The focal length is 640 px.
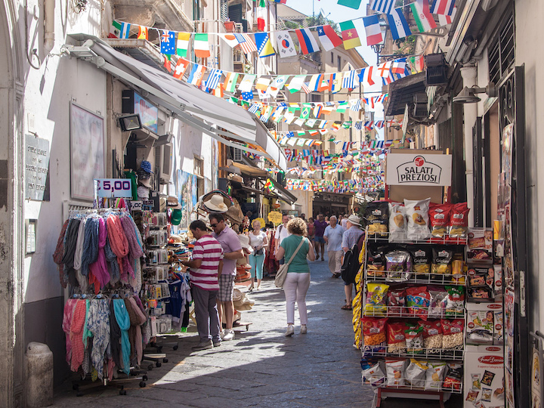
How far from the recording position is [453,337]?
542 centimetres

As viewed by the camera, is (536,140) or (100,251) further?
(100,251)

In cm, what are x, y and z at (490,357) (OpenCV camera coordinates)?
(179, 125, 520)

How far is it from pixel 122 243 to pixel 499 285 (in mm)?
3496

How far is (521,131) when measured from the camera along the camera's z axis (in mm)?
4587

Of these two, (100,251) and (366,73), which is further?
(366,73)

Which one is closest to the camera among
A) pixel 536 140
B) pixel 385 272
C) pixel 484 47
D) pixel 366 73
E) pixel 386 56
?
pixel 536 140

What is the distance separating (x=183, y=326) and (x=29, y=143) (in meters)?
3.88

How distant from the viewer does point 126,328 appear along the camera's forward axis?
6212 mm

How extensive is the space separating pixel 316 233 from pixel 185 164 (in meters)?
12.5

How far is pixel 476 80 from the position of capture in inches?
310

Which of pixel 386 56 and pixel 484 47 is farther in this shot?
pixel 386 56

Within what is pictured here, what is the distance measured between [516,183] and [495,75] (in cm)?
233

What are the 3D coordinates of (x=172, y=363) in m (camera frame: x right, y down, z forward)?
(-1.18, 1.89, 7.58)

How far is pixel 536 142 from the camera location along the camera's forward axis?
4403mm

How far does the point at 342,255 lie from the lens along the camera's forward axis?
52.2ft

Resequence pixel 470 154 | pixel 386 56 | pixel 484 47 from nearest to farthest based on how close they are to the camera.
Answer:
pixel 484 47, pixel 470 154, pixel 386 56

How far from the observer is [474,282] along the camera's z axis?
210 inches

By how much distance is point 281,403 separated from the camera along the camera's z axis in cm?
582

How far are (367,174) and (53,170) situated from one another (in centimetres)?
2921

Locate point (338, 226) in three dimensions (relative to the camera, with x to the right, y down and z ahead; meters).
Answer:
(1.80, 0.61, 17.35)

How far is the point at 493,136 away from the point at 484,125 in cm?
16

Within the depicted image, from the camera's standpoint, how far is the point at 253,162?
28818mm
